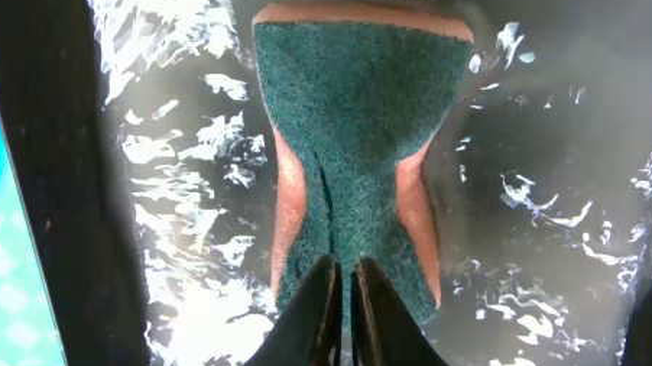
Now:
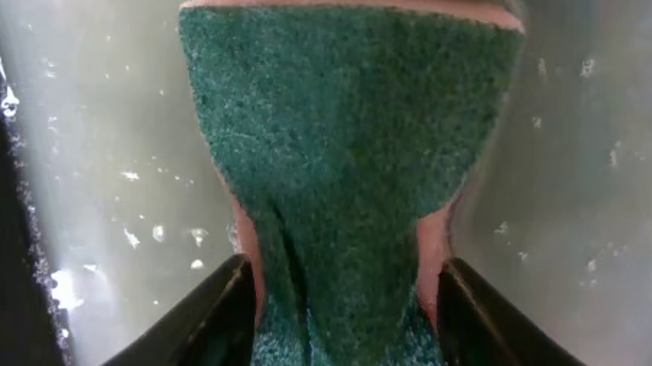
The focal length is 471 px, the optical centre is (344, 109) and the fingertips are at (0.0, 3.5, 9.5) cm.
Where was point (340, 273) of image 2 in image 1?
[353, 193]
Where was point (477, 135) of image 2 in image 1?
[441, 106]
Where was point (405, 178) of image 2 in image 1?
[396, 133]
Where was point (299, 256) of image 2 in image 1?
[329, 183]
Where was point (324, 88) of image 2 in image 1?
[347, 75]
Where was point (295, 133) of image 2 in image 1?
[328, 103]
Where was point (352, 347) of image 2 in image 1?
[360, 242]
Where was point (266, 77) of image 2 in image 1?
[310, 67]
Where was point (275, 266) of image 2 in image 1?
[314, 190]
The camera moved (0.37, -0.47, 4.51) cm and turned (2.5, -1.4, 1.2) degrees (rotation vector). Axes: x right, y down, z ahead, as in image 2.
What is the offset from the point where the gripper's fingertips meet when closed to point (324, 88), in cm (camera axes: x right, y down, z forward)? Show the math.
In image 1: (347, 75)
Lens distortion: too large to triangulate
Depth by eye ≈ 7.6 cm
Right of the camera = (x − centre x) × depth / focal length = (324 − 344) × 7.6 / 471 = -0.3 cm
Down from the camera = (y − centre y) × depth / focal length = (88 − 109) × 7.6 / 471 = -0.3 cm
From the fingertips = (right, down, depth) − fingertips = (-0.3, -0.3, 7.6) − (0.0, 3.5, 9.5) = (-0.3, -3.8, -1.9) cm
Between the fingers? no
